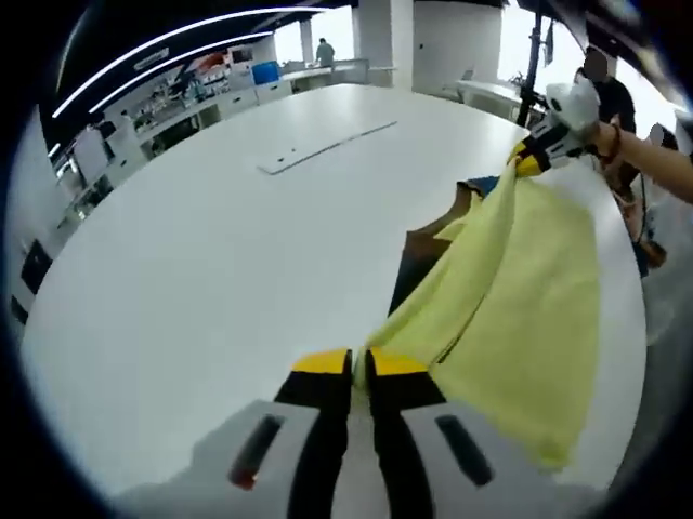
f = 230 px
How far is the point at (249, 387) from where the picture was taken? Use centimeters. Reply in plain English. Answer: That's 12.0 cm.
Tell me how far into the scene the point at (478, 258) sits, measured from the camera. Use centimeters. Reply in plain English. Answer: Roughly 15.9 cm from the viewpoint.
How far back is the point at (447, 136) relative to the point at (413, 214), as seen by the camera? Use centimeters. Reply in plain English. Answer: Approximately 15.3 cm.
I need to know: is the point at (515, 297) nearer the camera than the point at (293, 242) is? Answer: yep
Estimate the camera's range to the point at (480, 235). Use centimeters. Reply in plain English. Answer: 17.3 cm or so.
